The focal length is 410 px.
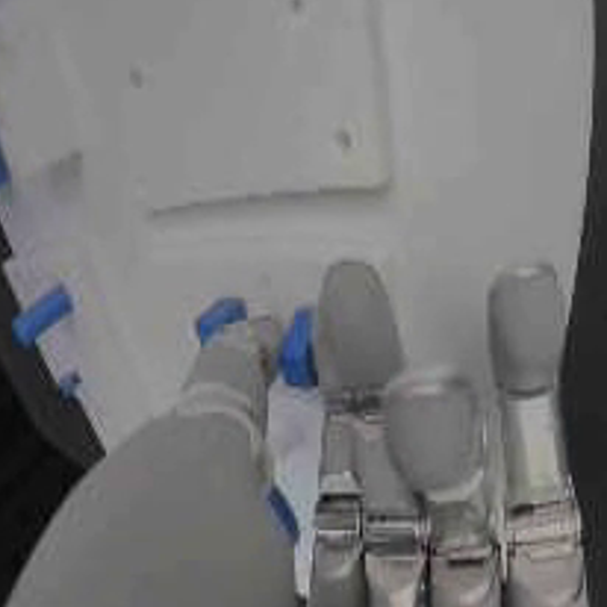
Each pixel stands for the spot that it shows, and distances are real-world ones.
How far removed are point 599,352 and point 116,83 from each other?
18.3cm

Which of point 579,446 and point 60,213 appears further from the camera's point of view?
point 60,213

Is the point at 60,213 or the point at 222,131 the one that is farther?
the point at 60,213

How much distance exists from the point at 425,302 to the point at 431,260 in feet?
0.036

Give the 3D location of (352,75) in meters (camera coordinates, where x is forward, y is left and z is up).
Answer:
(0.100, -0.012, 0.047)

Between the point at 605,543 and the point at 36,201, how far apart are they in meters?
0.338

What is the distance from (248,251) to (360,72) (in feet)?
0.213

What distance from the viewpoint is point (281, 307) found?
143mm

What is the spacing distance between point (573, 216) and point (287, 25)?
8.2 centimetres

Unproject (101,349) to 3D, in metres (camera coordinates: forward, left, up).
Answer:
(0.246, 0.133, -0.019)

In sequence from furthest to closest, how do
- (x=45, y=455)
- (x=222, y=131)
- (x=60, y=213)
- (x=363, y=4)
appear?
(x=45, y=455) → (x=60, y=213) → (x=222, y=131) → (x=363, y=4)

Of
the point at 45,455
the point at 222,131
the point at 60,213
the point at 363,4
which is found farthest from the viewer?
the point at 45,455

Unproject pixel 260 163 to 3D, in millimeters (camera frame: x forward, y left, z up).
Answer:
(125, 13, 35)

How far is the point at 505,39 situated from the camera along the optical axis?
0.267ft

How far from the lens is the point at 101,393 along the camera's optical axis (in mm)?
286

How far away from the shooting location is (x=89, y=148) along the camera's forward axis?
0.590 feet

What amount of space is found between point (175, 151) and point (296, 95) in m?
0.055

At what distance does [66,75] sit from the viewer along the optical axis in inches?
6.41

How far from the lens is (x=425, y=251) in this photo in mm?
113

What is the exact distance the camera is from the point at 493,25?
0.267 ft

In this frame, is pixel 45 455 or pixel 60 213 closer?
pixel 60 213

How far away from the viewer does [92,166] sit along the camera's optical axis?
0.184 metres

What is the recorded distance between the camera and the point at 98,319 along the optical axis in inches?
8.99
